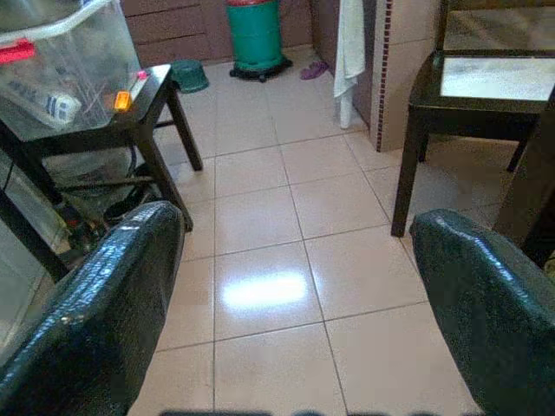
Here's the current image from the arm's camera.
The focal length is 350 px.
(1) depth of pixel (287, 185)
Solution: 1293 mm
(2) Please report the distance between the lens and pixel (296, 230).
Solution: 1127 mm
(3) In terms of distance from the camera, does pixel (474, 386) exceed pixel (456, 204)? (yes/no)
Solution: no
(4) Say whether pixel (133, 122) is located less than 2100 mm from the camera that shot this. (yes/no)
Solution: yes
